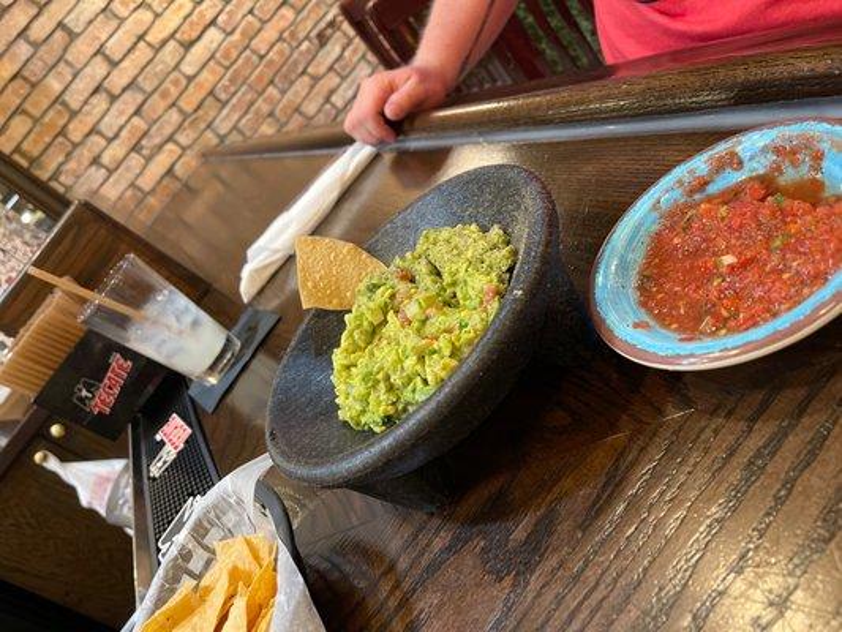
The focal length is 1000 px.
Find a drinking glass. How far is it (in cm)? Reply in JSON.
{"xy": [161, 323], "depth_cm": 90.6}
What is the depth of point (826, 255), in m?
0.477
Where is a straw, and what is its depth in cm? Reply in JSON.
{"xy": [86, 293], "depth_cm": 84.8}
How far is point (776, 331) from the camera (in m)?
0.461
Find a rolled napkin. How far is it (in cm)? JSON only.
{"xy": [300, 218], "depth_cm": 89.7}
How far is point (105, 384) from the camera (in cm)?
94.4
